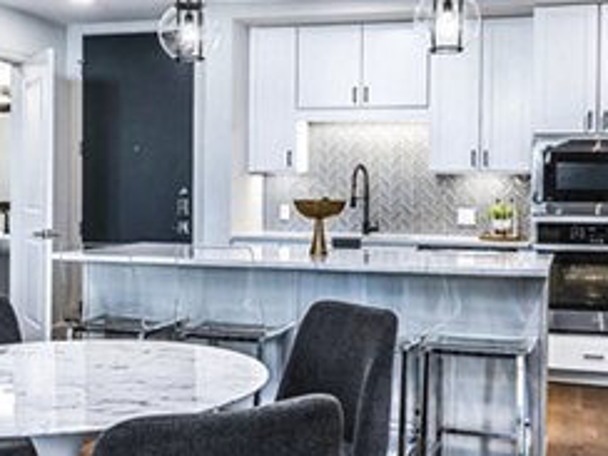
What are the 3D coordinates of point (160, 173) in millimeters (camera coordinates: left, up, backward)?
(1015, 382, -6963)

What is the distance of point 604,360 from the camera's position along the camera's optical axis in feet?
19.2

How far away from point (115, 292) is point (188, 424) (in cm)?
331

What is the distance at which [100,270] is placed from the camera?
4.63m

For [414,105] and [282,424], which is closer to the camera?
[282,424]

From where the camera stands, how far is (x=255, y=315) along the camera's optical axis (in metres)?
4.39

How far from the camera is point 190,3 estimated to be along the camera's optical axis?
4548 mm

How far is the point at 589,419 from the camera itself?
5048 mm

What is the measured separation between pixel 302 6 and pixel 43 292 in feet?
8.19

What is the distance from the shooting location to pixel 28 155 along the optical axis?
241 inches

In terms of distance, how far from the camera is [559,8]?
599 centimetres

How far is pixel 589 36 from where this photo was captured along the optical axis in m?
5.95

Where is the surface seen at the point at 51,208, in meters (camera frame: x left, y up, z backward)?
(1.50, 0.11, -5.83)

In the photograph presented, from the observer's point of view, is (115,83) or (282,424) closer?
(282,424)

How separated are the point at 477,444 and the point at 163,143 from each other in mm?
3671

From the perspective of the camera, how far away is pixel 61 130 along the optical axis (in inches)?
286

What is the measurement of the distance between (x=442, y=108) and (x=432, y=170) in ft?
1.35

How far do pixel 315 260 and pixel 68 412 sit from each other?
93.8 inches

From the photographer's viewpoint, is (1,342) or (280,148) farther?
(280,148)

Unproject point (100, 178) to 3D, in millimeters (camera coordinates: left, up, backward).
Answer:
(1478, 356, -7148)

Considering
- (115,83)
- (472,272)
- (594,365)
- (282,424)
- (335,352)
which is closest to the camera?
(282,424)

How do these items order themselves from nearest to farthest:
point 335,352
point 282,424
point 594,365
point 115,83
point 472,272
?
1. point 282,424
2. point 335,352
3. point 472,272
4. point 594,365
5. point 115,83

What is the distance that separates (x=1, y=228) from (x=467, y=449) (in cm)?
506
